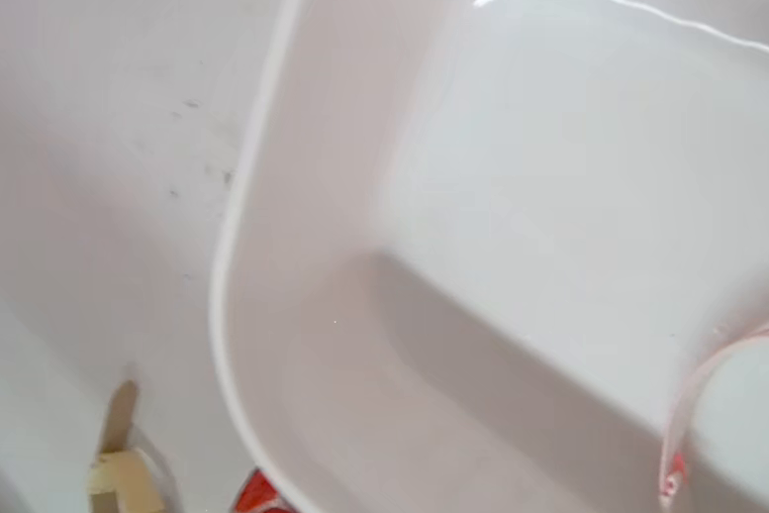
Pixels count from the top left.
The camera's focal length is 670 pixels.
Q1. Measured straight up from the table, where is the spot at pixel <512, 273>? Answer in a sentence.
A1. Its height is 0.0 cm.

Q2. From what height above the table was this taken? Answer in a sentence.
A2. The camera is at 19.8 cm.

